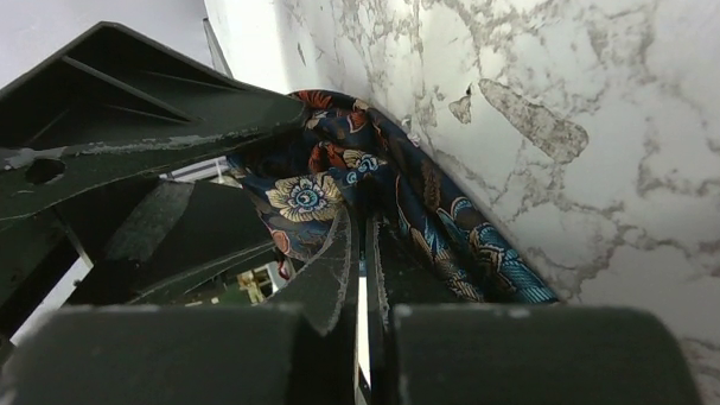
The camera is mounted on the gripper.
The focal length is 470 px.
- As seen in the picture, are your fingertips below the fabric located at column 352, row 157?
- yes
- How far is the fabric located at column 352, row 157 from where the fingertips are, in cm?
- 2.2 centimetres
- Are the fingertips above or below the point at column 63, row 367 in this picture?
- above
